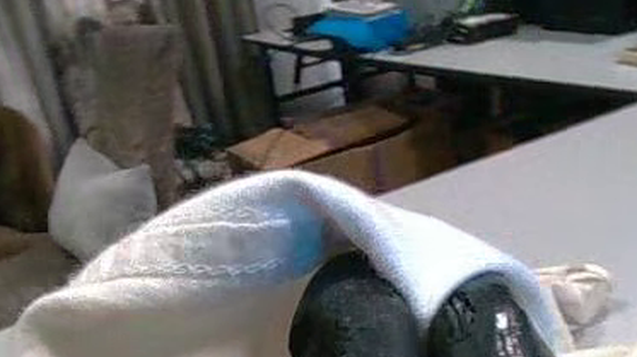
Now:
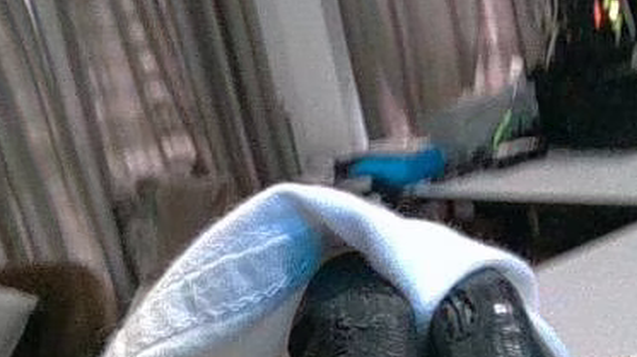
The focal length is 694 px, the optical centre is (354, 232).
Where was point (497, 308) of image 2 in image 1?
on the gripper
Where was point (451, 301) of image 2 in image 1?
on the gripper
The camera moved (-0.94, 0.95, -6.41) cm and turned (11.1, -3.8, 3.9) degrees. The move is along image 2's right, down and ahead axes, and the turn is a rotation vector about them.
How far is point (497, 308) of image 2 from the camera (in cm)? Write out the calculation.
In image 1: it moves with the camera, so can't triangulate
Estimated depth ≈ 7.7 cm
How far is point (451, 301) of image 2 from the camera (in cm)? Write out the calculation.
In image 1: it moves with the camera, so can't triangulate
Estimated depth ≈ 8.0 cm
